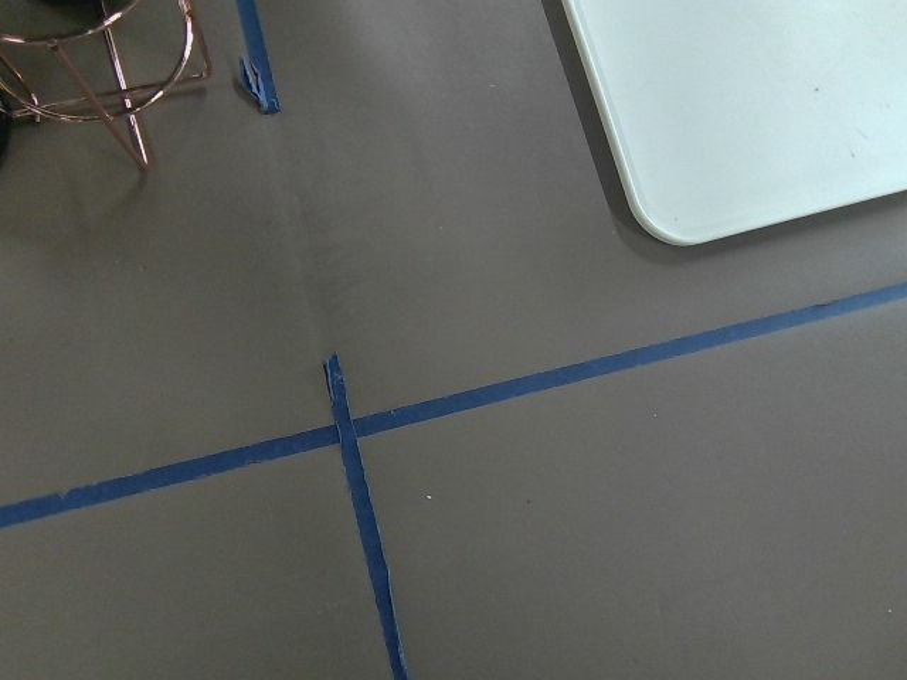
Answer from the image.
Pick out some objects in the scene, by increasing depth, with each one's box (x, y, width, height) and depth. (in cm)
- copper wire stand: [0, 0, 211, 170]; 34.2 cm
- white plastic tray: [564, 0, 343, 245]; 41.4 cm

